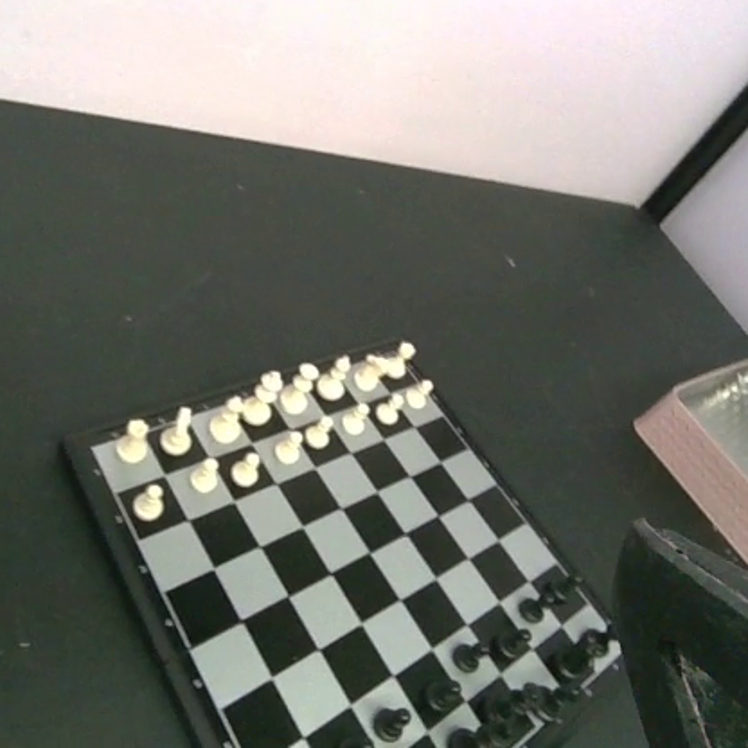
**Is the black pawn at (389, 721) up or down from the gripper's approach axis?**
down

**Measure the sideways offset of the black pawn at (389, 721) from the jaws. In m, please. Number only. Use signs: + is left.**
-0.048

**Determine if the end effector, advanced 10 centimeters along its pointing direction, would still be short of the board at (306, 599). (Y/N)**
Y.

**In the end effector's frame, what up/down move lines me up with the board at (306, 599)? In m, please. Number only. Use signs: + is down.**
0.243

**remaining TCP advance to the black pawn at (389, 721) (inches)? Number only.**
6.4

